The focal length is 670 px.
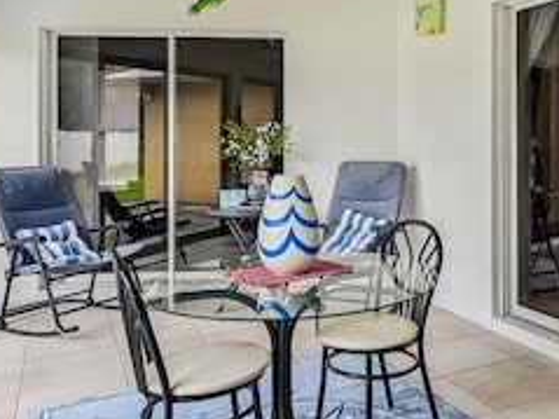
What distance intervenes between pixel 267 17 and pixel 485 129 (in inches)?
85.7

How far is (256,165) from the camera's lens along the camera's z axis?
558 centimetres

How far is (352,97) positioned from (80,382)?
9.09ft

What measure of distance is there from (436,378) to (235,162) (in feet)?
9.11

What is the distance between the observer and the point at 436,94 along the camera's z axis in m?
4.67

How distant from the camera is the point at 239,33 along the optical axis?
5.48 m

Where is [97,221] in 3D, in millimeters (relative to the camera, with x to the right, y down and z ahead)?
(-1333, 57, 5795)

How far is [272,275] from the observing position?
9.06 ft

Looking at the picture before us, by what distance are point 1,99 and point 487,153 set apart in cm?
356

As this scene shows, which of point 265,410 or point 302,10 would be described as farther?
point 302,10

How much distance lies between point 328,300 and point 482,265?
2093mm

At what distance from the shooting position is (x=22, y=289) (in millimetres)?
5684

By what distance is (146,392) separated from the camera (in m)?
2.39

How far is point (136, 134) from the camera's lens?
18.8 feet

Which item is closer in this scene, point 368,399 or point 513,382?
point 368,399

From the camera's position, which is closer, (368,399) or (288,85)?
(368,399)

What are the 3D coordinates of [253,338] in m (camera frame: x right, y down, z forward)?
(-0.11, 0.76, 4.35)

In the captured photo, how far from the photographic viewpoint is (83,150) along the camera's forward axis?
573 cm

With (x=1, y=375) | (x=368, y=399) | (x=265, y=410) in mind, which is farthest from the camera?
(x=1, y=375)

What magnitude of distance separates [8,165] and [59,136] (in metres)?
0.39

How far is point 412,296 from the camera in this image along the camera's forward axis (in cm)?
250

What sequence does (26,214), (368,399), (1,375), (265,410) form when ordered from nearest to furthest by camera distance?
(368,399), (265,410), (1,375), (26,214)

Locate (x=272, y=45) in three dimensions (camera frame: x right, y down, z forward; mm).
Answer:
(-32, -1340, 5520)
